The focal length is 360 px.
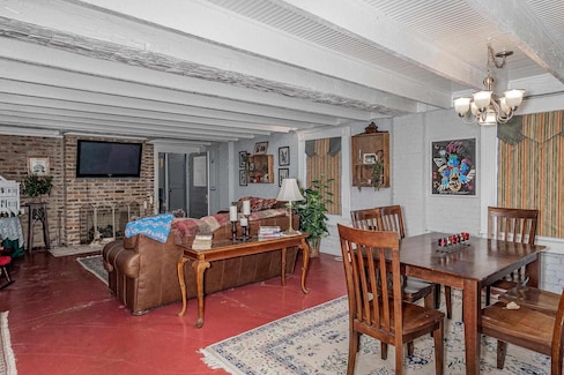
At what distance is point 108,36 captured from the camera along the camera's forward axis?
2373mm

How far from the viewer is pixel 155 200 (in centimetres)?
843

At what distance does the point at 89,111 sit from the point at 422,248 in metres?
4.18

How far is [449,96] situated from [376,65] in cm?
168

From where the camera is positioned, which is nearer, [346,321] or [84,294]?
[346,321]

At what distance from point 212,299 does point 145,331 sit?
913mm

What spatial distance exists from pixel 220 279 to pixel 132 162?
485 centimetres

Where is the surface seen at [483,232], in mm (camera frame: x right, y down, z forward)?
(2467, 550, 4428)

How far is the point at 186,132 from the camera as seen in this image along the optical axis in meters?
6.80

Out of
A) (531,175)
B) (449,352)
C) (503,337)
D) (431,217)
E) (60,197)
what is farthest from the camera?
(60,197)

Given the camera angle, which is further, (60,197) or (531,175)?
(60,197)

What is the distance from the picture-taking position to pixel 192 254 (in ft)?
11.0

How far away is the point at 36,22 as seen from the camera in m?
2.09

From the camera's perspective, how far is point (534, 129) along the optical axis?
4.02 meters

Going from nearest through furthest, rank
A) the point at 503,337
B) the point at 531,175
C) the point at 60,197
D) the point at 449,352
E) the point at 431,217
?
1. the point at 503,337
2. the point at 449,352
3. the point at 531,175
4. the point at 431,217
5. the point at 60,197

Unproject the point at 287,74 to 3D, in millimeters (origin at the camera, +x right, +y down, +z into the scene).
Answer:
(49, -1062, 3403)

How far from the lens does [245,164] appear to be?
8.12 meters

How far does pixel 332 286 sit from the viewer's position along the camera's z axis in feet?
14.8

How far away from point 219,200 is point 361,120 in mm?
4482

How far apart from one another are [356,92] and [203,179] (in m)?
6.11

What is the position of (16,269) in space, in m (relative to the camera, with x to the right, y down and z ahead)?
(-3.92, 1.21, 5.42)

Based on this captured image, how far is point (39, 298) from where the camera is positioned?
410 centimetres

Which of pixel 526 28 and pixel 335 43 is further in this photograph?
pixel 335 43
